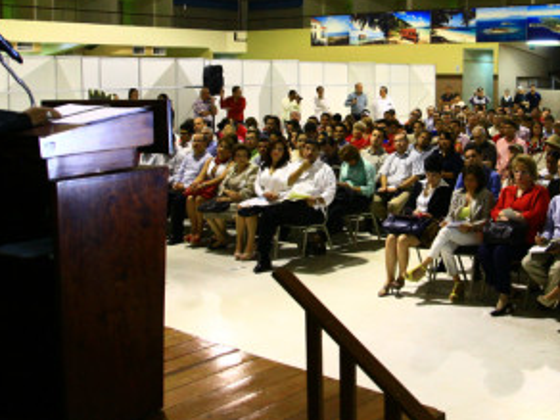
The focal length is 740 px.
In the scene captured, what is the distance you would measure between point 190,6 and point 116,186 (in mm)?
25987

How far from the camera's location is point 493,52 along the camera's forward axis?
65.7 ft

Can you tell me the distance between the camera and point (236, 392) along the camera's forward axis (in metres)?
2.64

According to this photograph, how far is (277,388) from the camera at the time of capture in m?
2.65

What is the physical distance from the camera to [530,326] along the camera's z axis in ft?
16.9

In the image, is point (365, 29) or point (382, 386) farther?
point (365, 29)

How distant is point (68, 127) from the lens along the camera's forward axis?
2.09 m

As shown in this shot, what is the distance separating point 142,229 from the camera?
2.28 meters

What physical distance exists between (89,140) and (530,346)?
3.58m

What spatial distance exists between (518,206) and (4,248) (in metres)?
4.35

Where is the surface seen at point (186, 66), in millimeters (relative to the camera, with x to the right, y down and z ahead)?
(-1795, -2835, 14810)

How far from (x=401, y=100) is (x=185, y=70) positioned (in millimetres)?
6286

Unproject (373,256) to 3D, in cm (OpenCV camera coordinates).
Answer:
(95, 47, 748)

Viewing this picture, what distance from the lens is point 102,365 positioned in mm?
2204

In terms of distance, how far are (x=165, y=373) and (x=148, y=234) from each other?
2.33 ft

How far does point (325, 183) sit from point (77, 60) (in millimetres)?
7661

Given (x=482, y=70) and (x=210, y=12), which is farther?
(x=210, y=12)

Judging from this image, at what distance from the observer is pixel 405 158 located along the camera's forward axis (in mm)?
8019

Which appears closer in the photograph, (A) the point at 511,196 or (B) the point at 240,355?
(B) the point at 240,355

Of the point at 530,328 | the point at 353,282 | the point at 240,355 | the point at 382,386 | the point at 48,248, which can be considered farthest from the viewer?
the point at 353,282

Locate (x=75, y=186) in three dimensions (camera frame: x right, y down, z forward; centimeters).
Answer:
(-53, -7, 208)

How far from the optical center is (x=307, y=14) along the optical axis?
24.3 meters

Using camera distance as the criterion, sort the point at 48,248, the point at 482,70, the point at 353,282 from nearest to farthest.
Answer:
the point at 48,248 → the point at 353,282 → the point at 482,70
